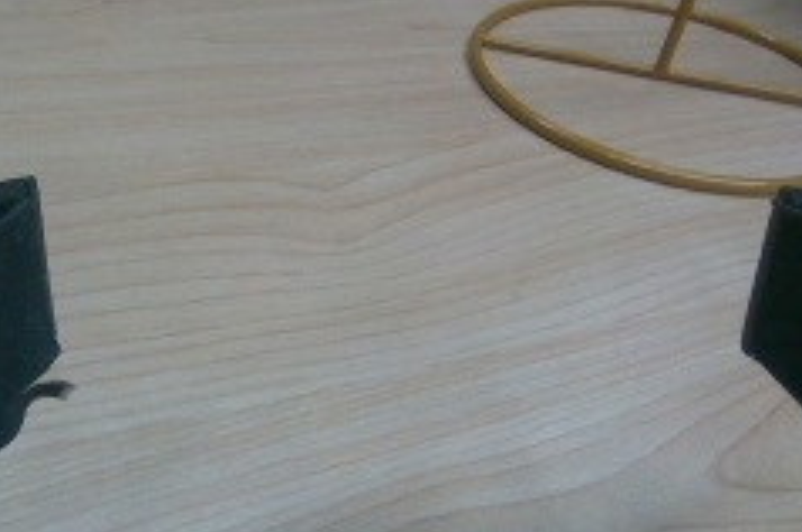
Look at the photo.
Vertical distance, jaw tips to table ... 67 millimetres
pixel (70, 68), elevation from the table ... 0 millimetres
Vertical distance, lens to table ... 140 millimetres
